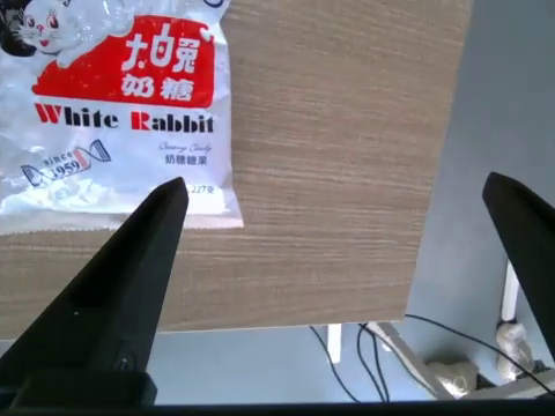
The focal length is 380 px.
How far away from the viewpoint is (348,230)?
0.936 ft

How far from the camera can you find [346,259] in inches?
11.49

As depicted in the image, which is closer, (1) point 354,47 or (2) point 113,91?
(2) point 113,91

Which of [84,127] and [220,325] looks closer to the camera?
[84,127]

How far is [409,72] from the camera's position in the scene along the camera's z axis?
0.263 metres

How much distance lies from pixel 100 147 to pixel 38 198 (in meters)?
0.048

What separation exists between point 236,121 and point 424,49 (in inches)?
5.67

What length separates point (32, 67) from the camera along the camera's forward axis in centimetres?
18.9

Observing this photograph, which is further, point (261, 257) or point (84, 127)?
point (261, 257)

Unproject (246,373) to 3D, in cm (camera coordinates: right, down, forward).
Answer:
(-9.1, 50.2, 115.1)

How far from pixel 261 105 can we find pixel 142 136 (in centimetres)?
7.9

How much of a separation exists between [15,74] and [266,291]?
0.198 metres

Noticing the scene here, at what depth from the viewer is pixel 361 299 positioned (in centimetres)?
30.6

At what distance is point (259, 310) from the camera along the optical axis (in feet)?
0.940

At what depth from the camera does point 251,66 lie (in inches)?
9.41

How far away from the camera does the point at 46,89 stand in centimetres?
19.3

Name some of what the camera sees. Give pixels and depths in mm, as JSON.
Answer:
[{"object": "White Rabbit candy bag", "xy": [109, 104], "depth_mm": 198}]

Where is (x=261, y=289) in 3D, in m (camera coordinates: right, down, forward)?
(-0.011, 0.061, 0.283)
